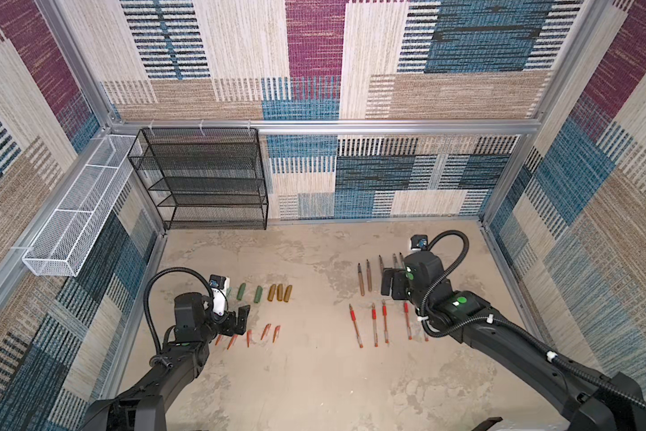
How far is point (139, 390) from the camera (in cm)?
48.9
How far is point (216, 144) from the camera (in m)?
1.024
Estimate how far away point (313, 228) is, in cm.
121.0
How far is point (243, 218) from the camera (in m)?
1.240
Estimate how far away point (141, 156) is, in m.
0.939
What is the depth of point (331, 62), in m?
0.837
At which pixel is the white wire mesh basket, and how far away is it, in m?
(62, 245), 0.719 m
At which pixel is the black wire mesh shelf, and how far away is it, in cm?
(199, 178), 111.3 cm
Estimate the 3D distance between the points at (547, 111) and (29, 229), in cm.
126.9
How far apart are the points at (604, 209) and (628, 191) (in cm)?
6.6
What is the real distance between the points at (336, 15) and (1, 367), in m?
0.977
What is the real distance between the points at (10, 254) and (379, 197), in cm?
100.2
